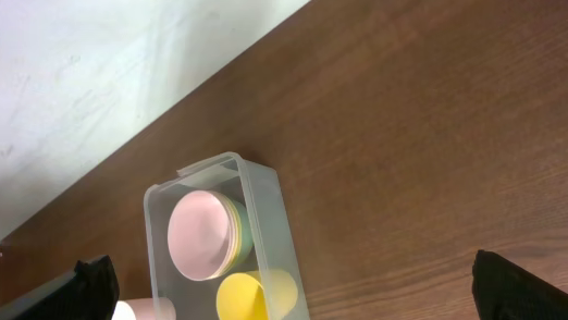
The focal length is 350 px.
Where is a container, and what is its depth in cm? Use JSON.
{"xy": [225, 173], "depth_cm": 49.1}
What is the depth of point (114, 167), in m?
0.737
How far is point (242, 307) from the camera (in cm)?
41.4
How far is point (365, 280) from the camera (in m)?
0.422
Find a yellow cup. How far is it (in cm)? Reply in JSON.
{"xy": [242, 312], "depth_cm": 41.1}
